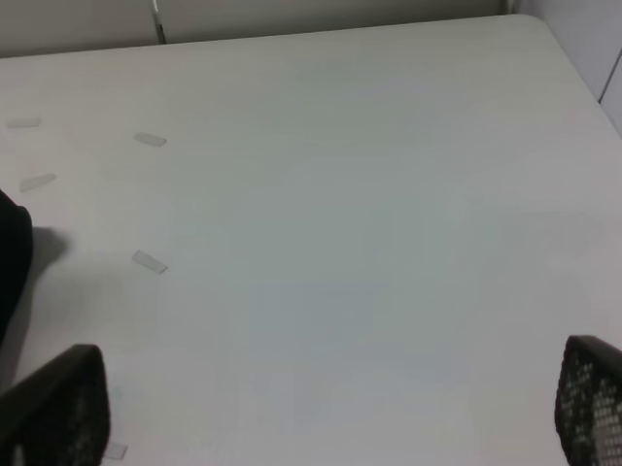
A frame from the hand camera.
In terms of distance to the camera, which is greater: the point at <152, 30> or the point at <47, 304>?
point at <152, 30>
